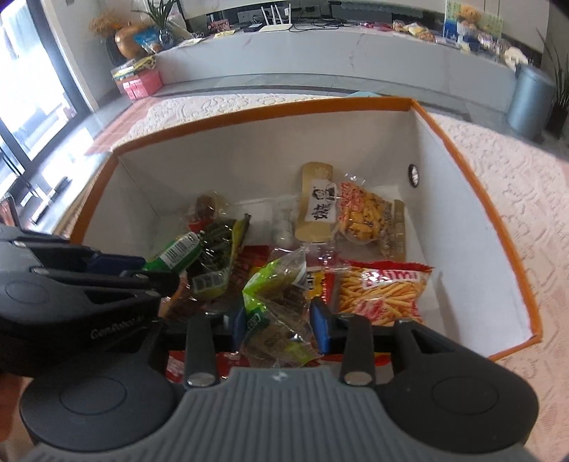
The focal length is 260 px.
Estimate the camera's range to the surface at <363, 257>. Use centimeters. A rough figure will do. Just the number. 21
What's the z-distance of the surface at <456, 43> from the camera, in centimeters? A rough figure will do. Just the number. 95
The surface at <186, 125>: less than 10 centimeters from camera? nope
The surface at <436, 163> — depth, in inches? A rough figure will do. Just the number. 7
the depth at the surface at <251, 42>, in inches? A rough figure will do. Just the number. 52
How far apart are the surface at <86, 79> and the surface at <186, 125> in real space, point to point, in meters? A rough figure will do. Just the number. 2.69
